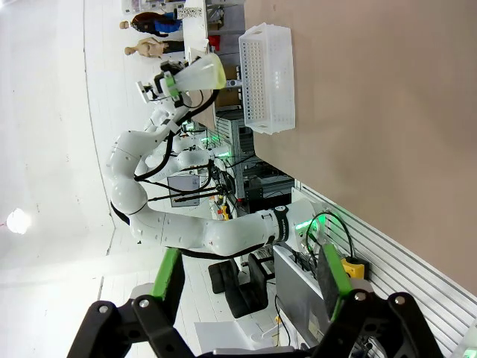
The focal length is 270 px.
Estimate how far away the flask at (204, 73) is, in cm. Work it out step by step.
Physical size ~ 13.2 cm
Edges: (175, 81), (223, 68)
Size in pixels = sqrt((223 - 175)**2 + (81 - 68)**2) = 50 px
Distance = focal length * physical size / size in pixels = 270 * 13.2 / 50 = 71.3 cm
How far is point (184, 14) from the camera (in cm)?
188.5
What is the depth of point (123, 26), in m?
2.895
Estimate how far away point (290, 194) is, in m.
2.406
